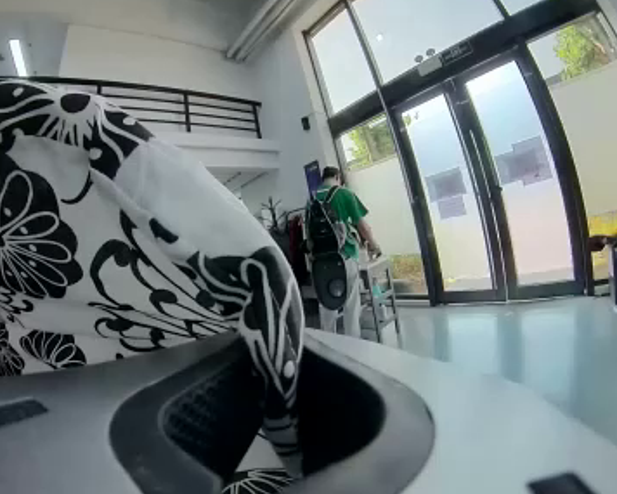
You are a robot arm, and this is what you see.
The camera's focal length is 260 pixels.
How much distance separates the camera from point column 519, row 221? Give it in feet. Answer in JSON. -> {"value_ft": 7.5}
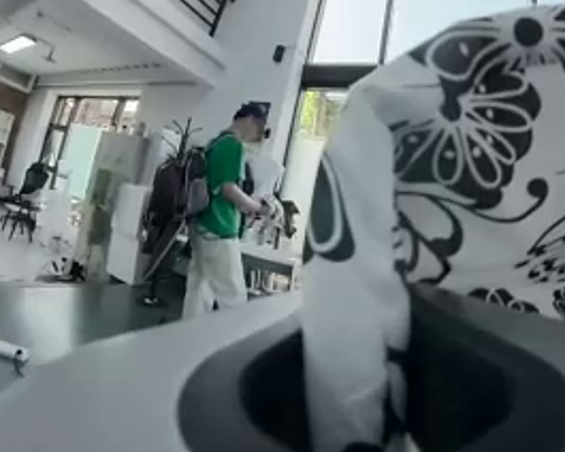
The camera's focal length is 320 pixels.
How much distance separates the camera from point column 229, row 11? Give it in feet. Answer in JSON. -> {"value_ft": 12.2}
